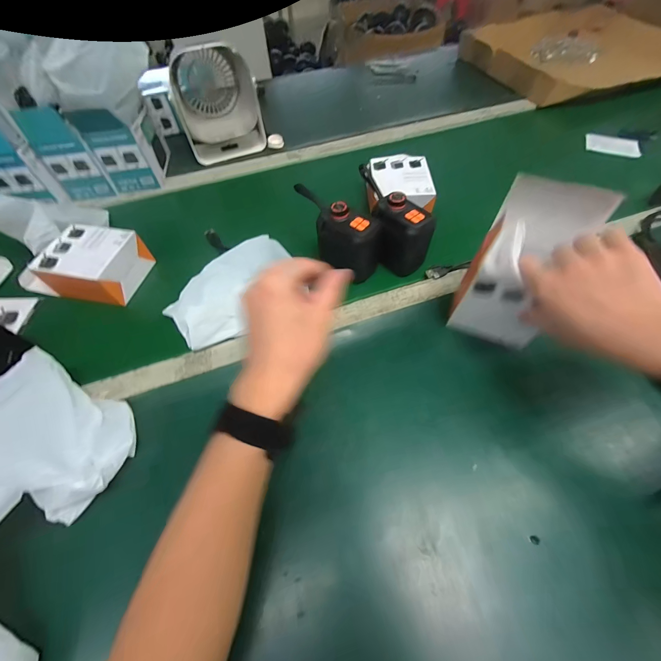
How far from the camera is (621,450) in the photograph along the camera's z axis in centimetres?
33.0

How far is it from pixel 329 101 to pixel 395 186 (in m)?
0.75

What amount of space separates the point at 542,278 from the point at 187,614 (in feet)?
1.22

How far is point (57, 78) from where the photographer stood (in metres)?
0.45

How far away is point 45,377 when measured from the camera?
1.082 ft

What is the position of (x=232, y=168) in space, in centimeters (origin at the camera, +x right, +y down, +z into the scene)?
(-21.2, -35.2, 66.2)

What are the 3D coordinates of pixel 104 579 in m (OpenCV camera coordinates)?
(-0.212, 0.234, 0.287)

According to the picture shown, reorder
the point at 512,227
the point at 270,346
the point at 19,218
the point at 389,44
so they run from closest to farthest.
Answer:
the point at 270,346
the point at 512,227
the point at 19,218
the point at 389,44

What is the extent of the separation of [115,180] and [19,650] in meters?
0.67

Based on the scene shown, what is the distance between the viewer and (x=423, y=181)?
1.682 feet

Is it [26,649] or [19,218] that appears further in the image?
[19,218]

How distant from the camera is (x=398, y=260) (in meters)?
0.46

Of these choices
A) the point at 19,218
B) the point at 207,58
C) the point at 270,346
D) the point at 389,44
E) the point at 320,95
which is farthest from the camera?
the point at 389,44

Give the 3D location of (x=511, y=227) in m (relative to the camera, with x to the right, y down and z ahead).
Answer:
(0.190, -0.109, 0.322)

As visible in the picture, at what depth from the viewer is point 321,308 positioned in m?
0.25

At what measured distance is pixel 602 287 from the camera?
245 millimetres

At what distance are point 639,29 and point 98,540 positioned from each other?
1.72 meters

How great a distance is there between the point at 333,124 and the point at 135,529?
1.22 metres

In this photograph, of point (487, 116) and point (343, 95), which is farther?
point (343, 95)

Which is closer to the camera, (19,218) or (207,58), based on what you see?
(19,218)

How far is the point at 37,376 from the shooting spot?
32.7cm

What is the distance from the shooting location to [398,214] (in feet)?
1.40

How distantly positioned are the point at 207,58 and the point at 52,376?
0.66 meters
